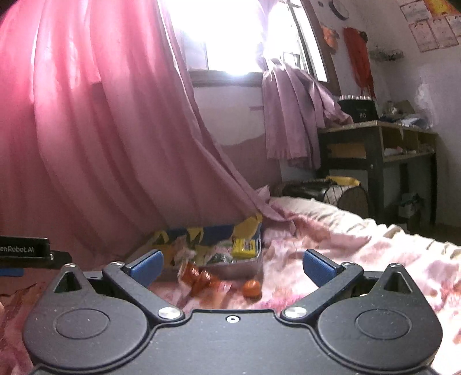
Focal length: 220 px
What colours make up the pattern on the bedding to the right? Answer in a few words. Pink and white
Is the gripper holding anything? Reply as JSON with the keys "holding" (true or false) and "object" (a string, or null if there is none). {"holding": false, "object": null}
Find the true width of the small orange ball at (251,288). 3.5 cm
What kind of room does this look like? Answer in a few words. A bedroom
